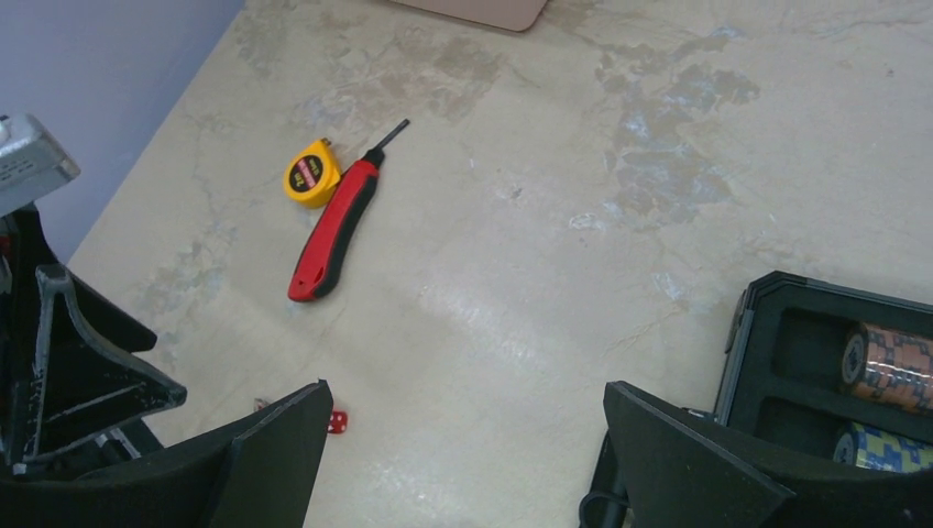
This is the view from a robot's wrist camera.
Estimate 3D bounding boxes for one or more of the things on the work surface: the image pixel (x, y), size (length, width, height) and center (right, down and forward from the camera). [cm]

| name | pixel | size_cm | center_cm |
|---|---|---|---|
| red black screwdriver | [318, 268] | [18.7, 3.8, 2.1] | [-10.7, -4.9, 44.4] |
| yellow tape measure | [311, 178] | [5.8, 5.7, 2.1] | [-14.7, -8.3, 47.1] |

